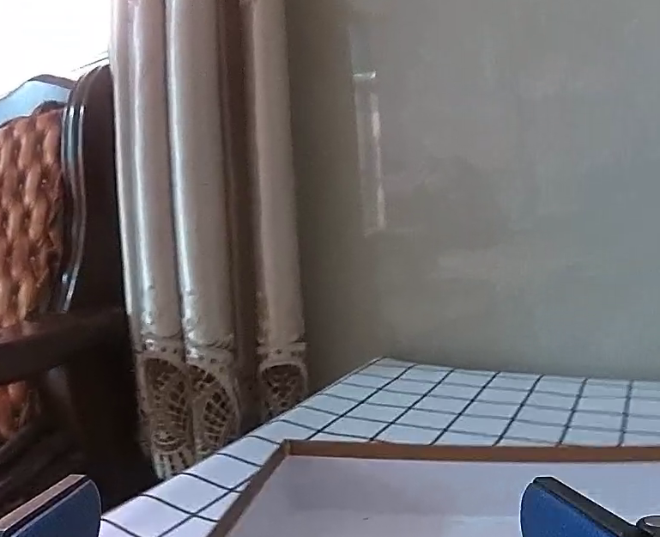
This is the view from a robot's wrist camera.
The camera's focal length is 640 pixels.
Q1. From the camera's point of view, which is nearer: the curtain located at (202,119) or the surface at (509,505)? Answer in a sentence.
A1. The surface at (509,505) is in front.

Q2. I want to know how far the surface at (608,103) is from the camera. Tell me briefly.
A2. Roughly 61.1 centimetres from the viewpoint.

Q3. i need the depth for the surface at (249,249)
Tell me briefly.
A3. Looks like 73.0 centimetres.

